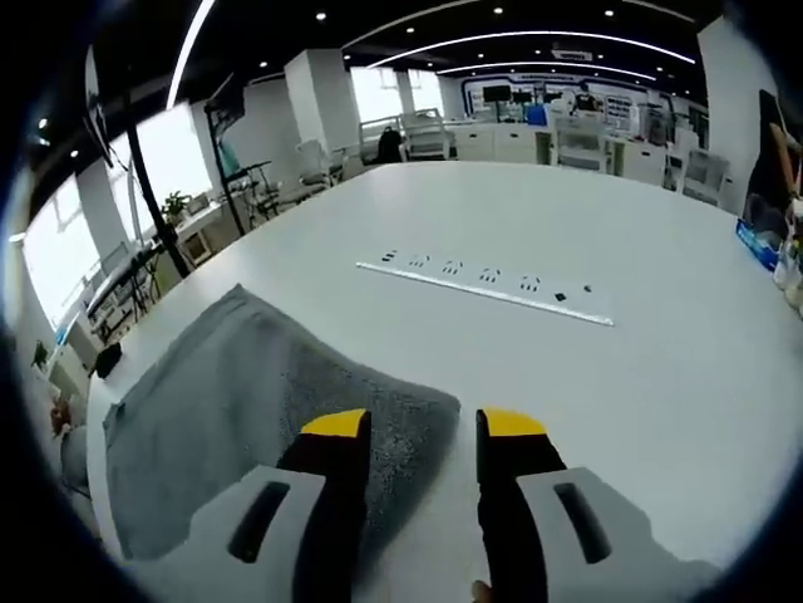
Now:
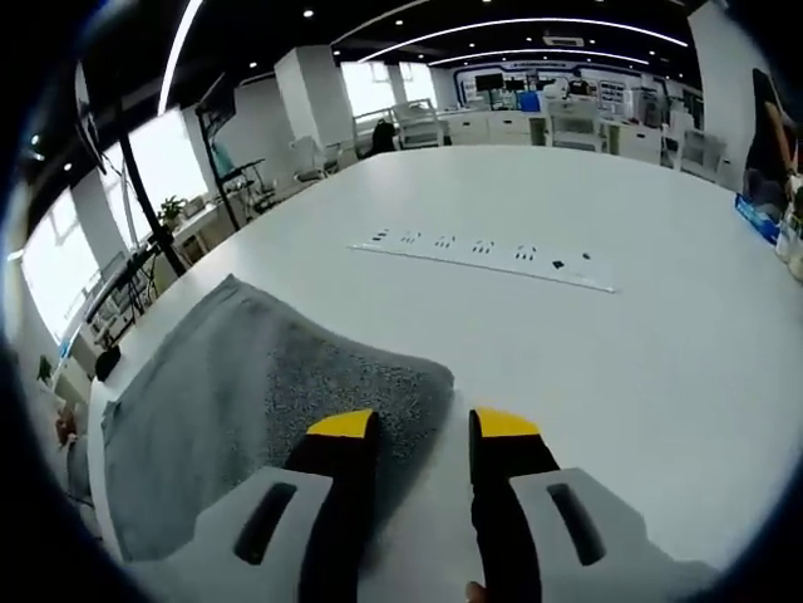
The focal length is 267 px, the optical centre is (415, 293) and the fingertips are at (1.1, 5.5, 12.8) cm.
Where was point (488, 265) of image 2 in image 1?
[493, 294]
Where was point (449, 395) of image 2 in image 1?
[456, 421]
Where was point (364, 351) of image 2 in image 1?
[376, 377]
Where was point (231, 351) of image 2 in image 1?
[242, 365]
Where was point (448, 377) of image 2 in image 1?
[456, 405]
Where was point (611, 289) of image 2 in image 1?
[611, 323]
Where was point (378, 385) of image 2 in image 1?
[390, 410]
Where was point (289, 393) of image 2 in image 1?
[303, 414]
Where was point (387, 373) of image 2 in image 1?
[398, 400]
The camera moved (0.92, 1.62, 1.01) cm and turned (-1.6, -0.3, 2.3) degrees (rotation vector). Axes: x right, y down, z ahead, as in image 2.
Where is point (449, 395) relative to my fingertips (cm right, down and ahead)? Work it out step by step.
In image 1: (456, 421)
Lens distortion: too large to triangulate
Depth ≈ 13.6 cm
Right of the camera ≈ 1.8 cm
Down from the camera ≈ 5.5 cm
Offset = (right, down, depth) − fingertips = (1.8, 5.5, 13.6) − (1.1, 5.5, 12.8) = (0.7, 0.0, 0.8) cm
Between the fingers? maybe
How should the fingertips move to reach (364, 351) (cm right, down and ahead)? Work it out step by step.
In image 1: (376, 377)
Lens distortion: too large to triangulate
Depth ≈ 16.5 cm
Right of the camera ≈ -3.3 cm
Down from the camera ≈ 3.7 cm
Offset = (right, down, depth) − fingertips = (-3.3, 3.7, 16.5) − (1.1, 5.5, 12.8) = (-4.4, -1.8, 3.7) cm
Between the fingers? no
